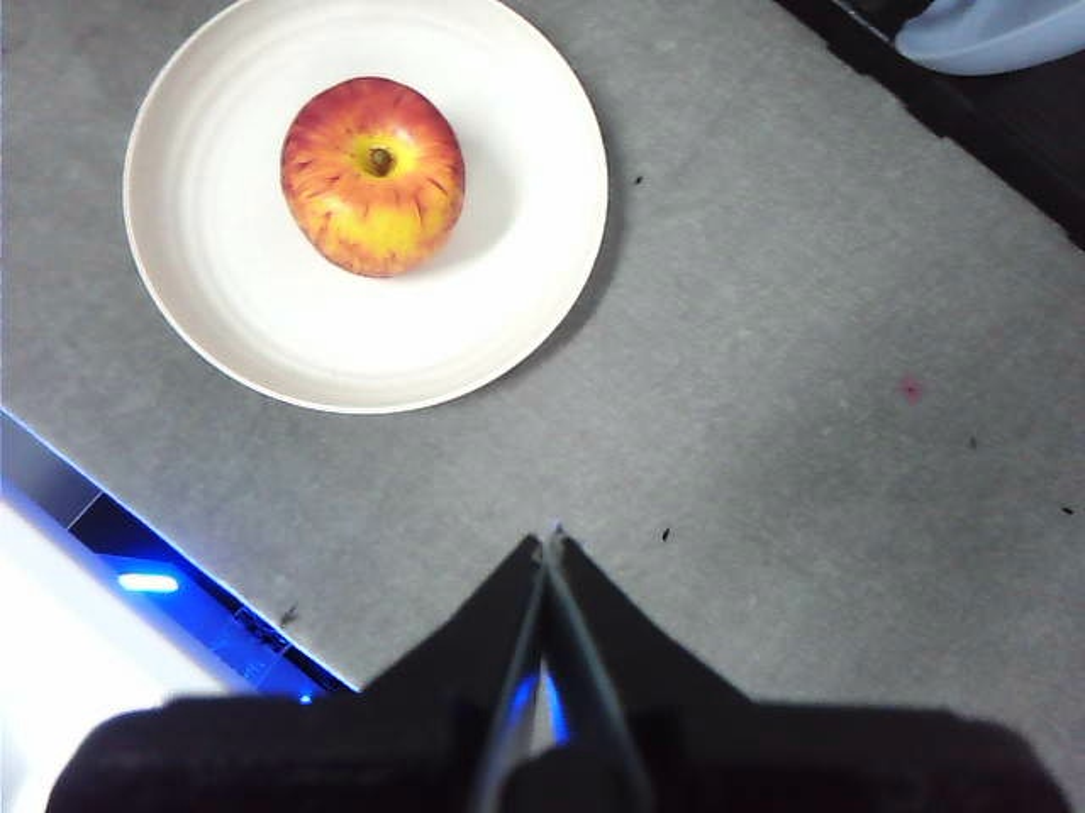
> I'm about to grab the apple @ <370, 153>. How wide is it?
Approximately 2.8 in.
